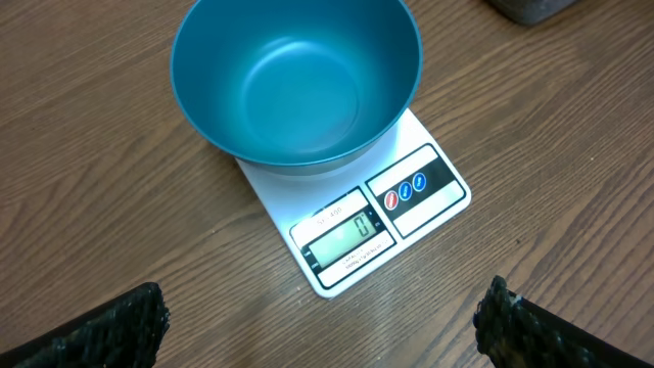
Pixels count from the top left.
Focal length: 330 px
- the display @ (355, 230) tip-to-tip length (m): 0.05
